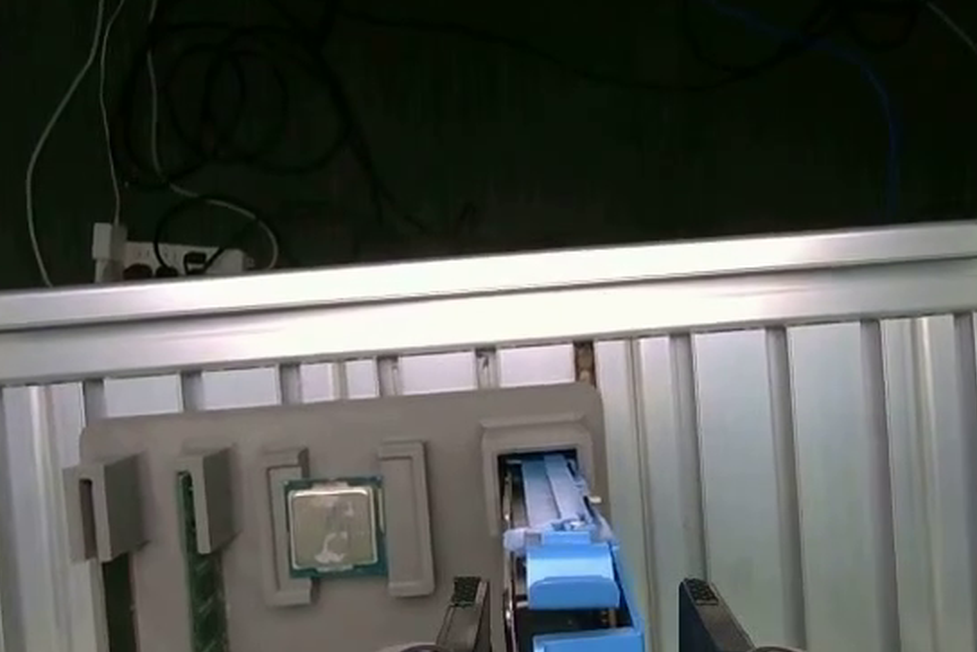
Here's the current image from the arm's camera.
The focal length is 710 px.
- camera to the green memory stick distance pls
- 25.8 centimeters
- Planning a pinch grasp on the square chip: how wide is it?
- 3.6 centimeters
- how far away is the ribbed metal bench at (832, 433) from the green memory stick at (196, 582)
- 25.4 centimeters
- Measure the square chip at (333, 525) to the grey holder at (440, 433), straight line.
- 5.3 centimeters
